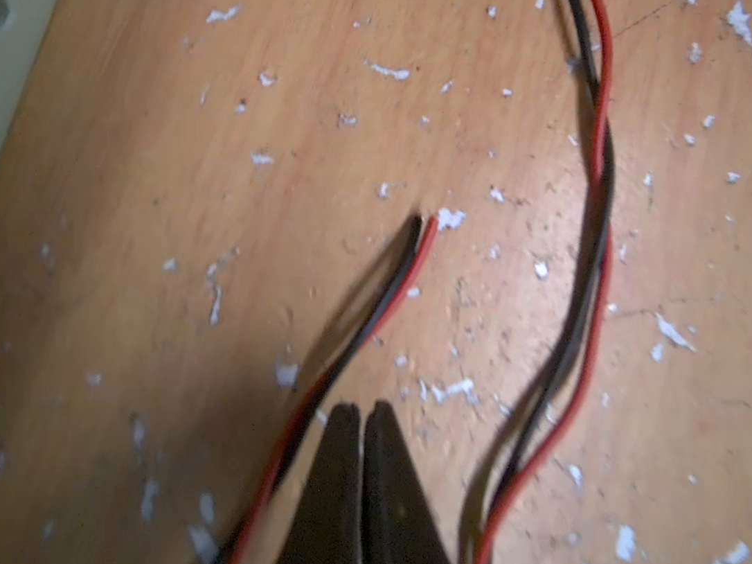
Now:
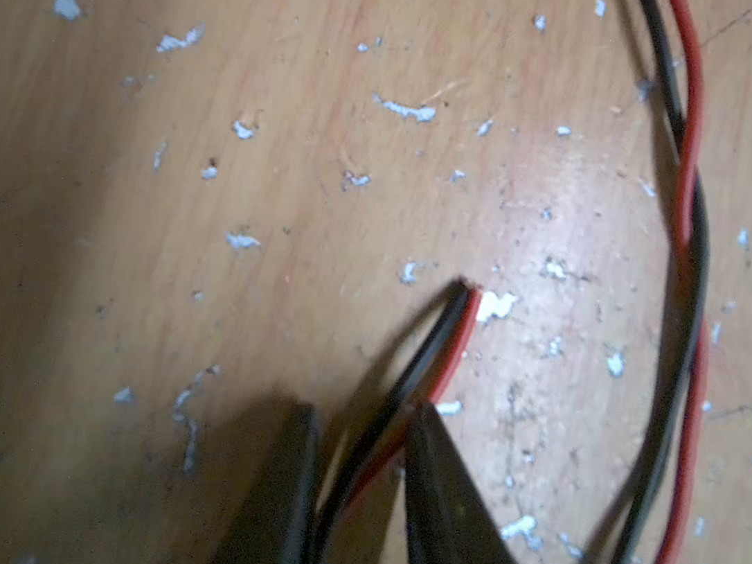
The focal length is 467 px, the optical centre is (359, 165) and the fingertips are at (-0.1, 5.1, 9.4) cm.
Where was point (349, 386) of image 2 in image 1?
[335, 269]
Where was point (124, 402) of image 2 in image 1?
[170, 269]
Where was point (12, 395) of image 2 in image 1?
[91, 258]
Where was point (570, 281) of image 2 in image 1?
[507, 204]
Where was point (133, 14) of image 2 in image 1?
out of view
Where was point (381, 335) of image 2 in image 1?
[361, 233]
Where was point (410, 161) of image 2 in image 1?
[389, 108]
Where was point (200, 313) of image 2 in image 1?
[228, 209]
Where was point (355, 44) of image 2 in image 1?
[351, 22]
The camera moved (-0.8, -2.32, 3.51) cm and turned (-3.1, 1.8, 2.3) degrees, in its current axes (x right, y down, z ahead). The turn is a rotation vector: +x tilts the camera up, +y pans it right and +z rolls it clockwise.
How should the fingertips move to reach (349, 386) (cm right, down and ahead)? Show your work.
Match in image 1: (335, 269)
Lens distortion: small
Corrected for the turn = (335, 269) rotated by (3.1, -1.8, -2.3) degrees = (324, 244)
Shift in y = 244 - 386 = -142 px
Pixels from centre = 244 - 165 = 79 px
Depth = (focal length * move down - pixels from centre * move ahead) / shift = (467 * (-2.32) - 79 * 3.51) / (-142) = (-1083.44 - 277.29) / (-142) = -1360.73 / (-142) = 9.6 cm
Right of the camera ~ -0.2 cm
Down from the camera ~ 4.2 cm
From the fingertips = (right, down, depth) - fingertips = (-0.2, 4.2, 9.6) - (-0.1, 5.1, 9.4) = (-0.1, -0.9, 0.2) cm
Between the fingers? maybe
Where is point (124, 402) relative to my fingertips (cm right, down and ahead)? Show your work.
Match in image 1: (170, 269)
Lens distortion: small
Corrected for the turn = (170, 269) rotated by (3.1, -1.8, -2.3) degrees = (159, 252)
Shift in y = 252 - 402 = -150 px
Pixels from centre = 252 - 165 = 87 px
Depth = (focal length * move down - pixels from centre * move ahead) / shift = (467 * (-2.32) - 87 * 3.51) / (-150) = (-1083.44 - 305.37) / (-150) = -1388.81 / (-150) = 9.3 cm
Right of the camera ~ -4.8 cm
Down from the camera ~ 4.4 cm
From the fingertips = (right, down, depth) - fingertips = (-4.8, 4.4, 9.3) - (-0.1, 5.1, 9.4) = (-4.7, -0.7, -0.1) cm
Between the fingers? maybe
